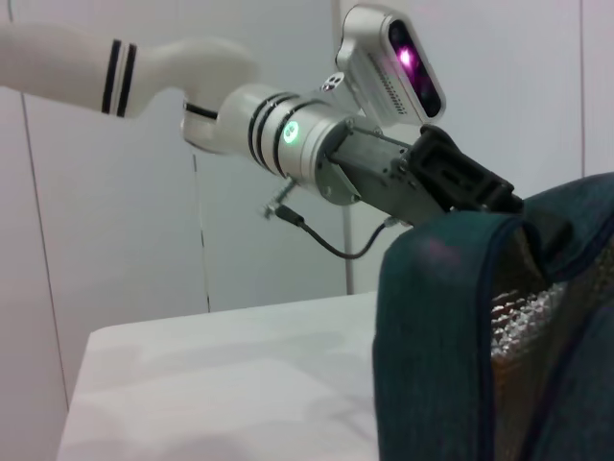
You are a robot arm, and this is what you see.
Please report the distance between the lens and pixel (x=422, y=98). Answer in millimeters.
Approx. 488 mm
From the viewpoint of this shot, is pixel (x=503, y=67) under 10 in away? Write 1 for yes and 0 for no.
0
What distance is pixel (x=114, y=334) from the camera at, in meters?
Approx. 0.724 m
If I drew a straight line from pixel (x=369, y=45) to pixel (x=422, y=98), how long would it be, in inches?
Approx. 2.4 in
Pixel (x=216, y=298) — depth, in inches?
Approx. 60.1 in
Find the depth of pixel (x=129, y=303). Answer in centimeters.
Approx. 145.7 cm
